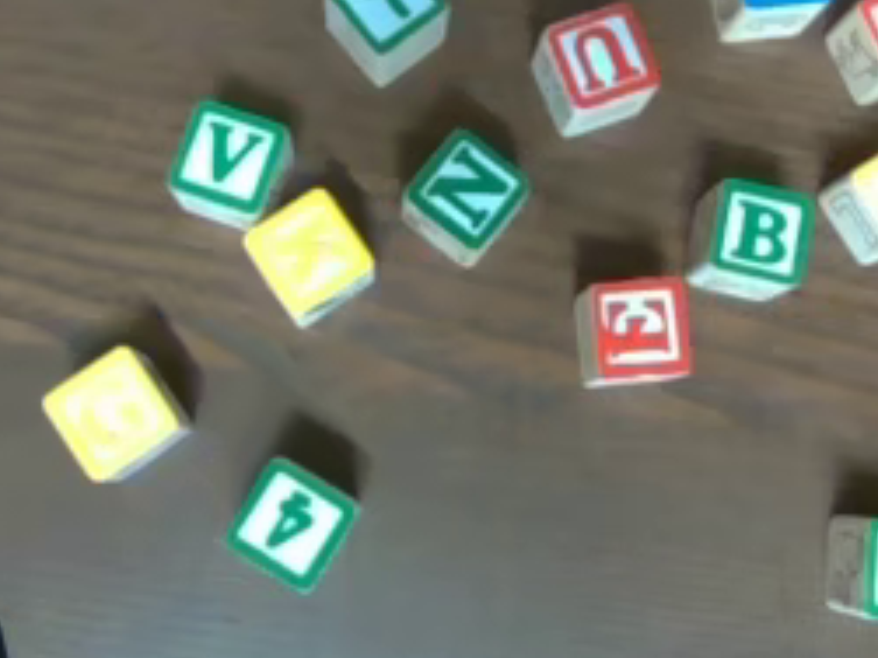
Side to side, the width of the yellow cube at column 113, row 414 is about 3 cm.
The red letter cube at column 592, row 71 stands 3 cm high.
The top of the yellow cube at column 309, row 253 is 3 cm above the work surface.
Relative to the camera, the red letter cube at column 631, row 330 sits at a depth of 35 cm.
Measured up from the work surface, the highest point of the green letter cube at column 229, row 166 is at 3 cm.
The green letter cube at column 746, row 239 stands 3 cm high.
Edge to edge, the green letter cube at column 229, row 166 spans 3 cm.
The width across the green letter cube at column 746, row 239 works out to 4 cm.
